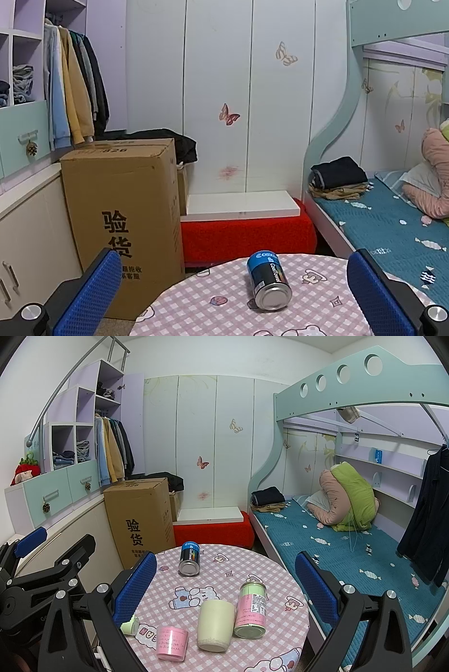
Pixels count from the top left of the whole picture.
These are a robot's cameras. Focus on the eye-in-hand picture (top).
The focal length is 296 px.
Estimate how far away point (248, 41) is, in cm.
163.2
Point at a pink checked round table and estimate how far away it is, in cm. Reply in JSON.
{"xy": [215, 321], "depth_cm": 45.2}
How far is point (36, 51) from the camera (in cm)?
99.9
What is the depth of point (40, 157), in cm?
103.6
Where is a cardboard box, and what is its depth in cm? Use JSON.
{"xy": [124, 215], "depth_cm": 110.0}
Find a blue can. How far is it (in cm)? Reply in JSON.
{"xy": [269, 281], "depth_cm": 47.0}
